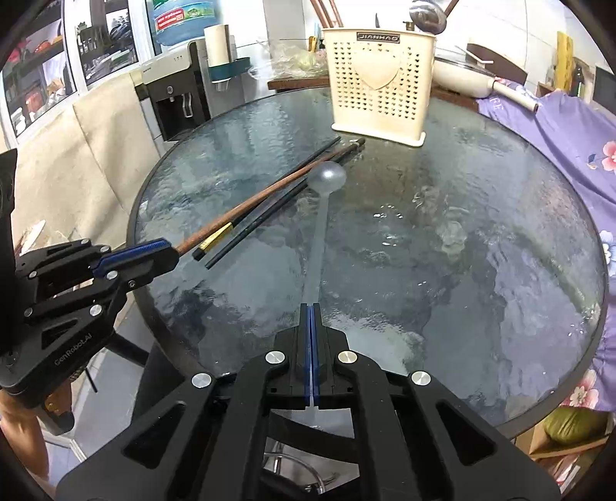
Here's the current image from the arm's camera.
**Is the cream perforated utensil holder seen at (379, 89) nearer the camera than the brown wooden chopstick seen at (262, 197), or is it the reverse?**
The brown wooden chopstick.

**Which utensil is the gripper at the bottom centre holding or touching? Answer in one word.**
Spoon

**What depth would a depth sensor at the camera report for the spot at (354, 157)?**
10.2 inches.

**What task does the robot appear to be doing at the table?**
Picking up utensils

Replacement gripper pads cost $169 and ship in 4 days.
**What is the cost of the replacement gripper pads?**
$169

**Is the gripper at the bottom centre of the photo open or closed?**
Closed

